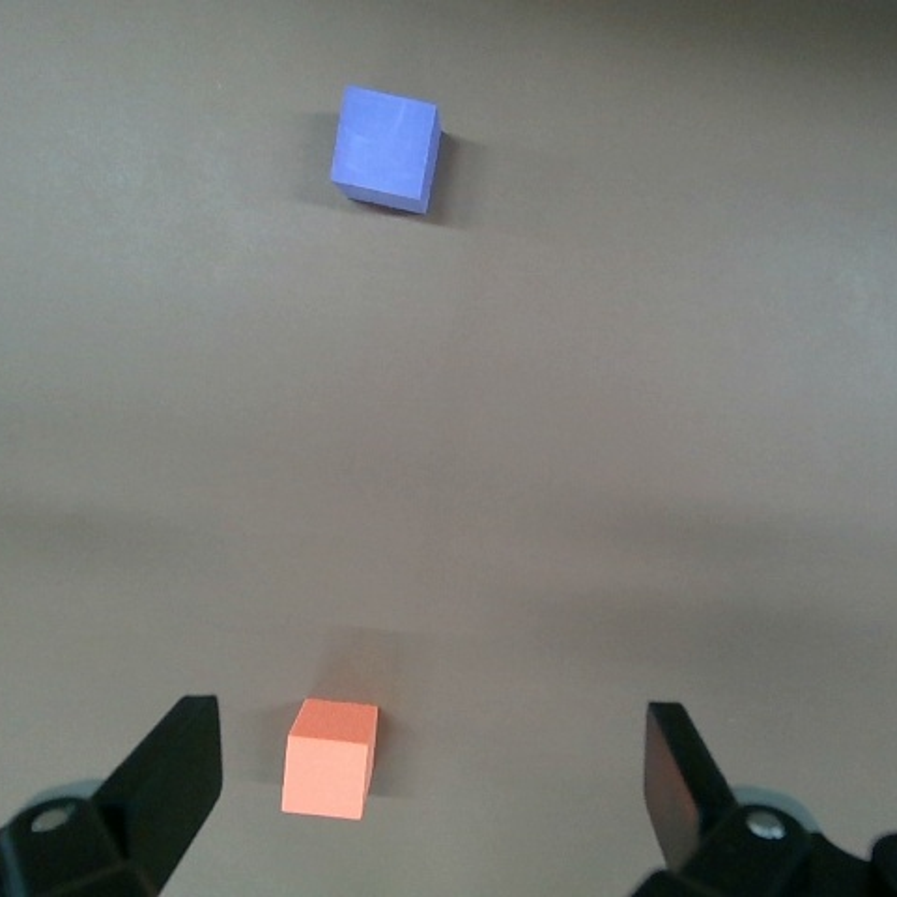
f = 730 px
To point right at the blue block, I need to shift 4.8 centimeters left and 22.6 centimeters up.
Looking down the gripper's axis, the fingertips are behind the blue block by 32.6 centimeters.
